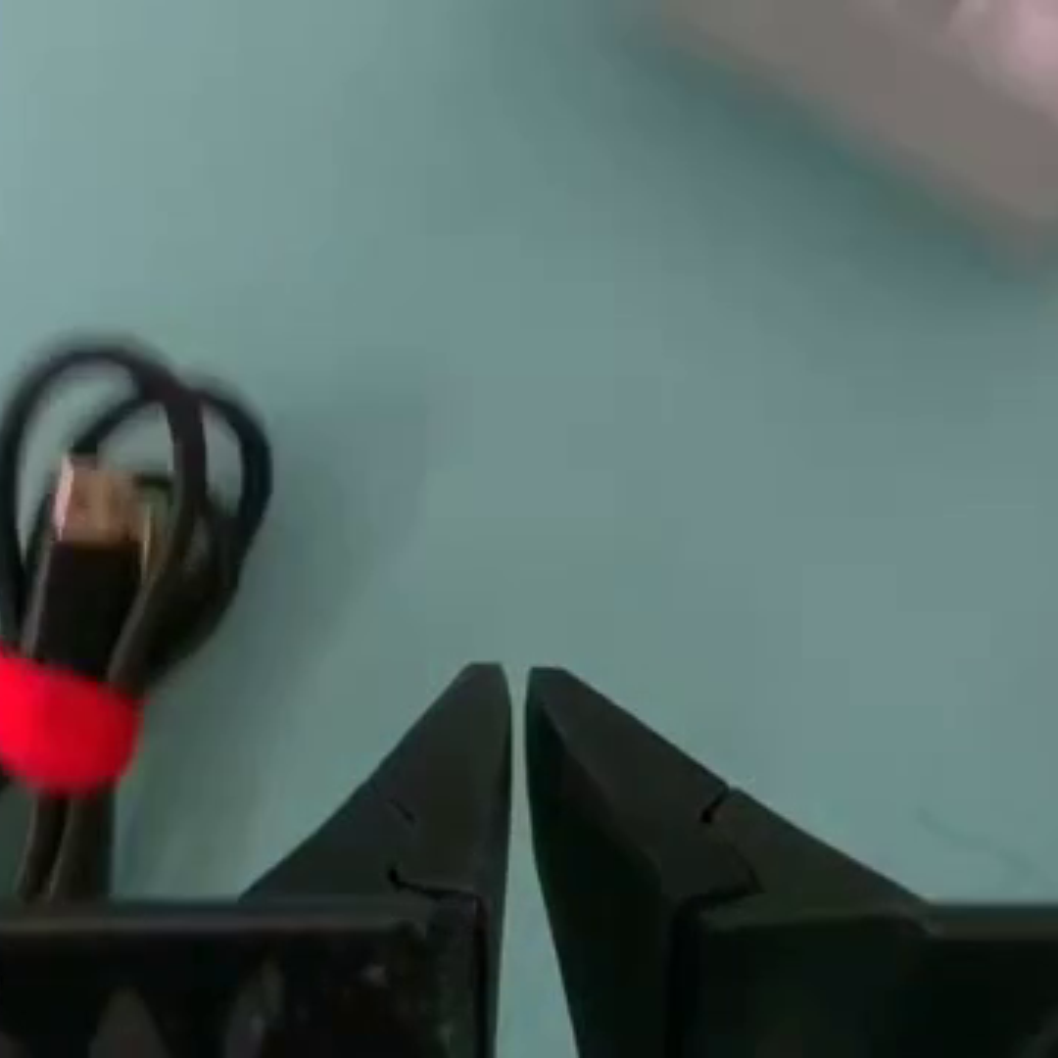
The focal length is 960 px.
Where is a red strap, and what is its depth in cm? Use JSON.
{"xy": [57, 721], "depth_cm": 16.3}
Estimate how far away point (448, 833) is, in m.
0.066
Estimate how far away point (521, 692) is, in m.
0.183
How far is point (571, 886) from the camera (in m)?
0.084
